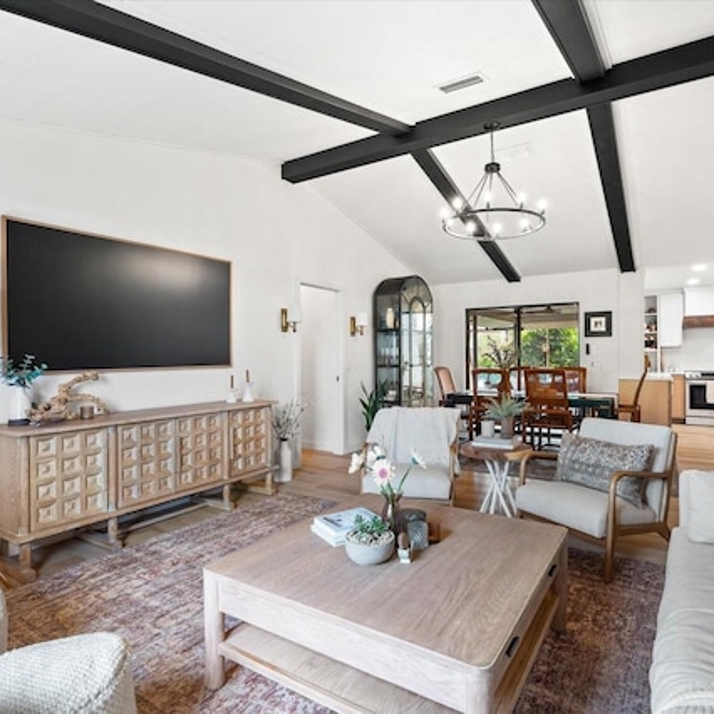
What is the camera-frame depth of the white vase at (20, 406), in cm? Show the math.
Opposite edges: (21, 386), (18, 425)
True size across the line of sight ≈ 23.4 cm
Size in pixels = sqrt((21 - 18)^2 + (425 - 386)^2) = 39 px
Focal length ≈ 470 px
Depth = focal length * true size / size in pixels = 470 * 23.4 / 39 = 282.0 cm
